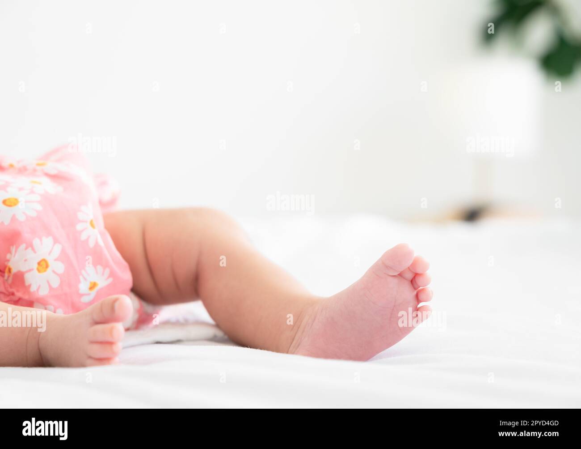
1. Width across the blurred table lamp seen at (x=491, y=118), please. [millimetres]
255 millimetres
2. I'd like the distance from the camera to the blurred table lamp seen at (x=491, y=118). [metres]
2.23 metres
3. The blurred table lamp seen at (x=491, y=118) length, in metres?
0.40 metres
